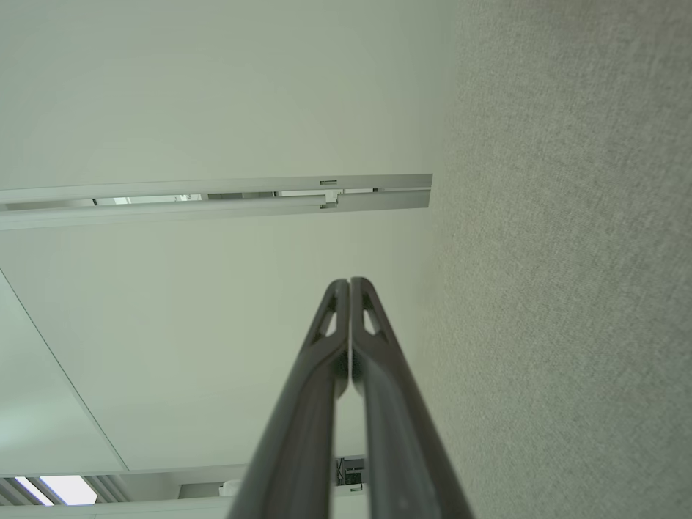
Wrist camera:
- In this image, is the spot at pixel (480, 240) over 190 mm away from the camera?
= yes
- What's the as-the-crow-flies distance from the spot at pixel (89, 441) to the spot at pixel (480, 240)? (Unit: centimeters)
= 141.2
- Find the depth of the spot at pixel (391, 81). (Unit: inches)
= 25.6
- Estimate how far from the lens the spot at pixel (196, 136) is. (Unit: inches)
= 26.9
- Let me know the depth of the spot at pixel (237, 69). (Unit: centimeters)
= 62.8
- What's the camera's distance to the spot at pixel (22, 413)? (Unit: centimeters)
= 103.5
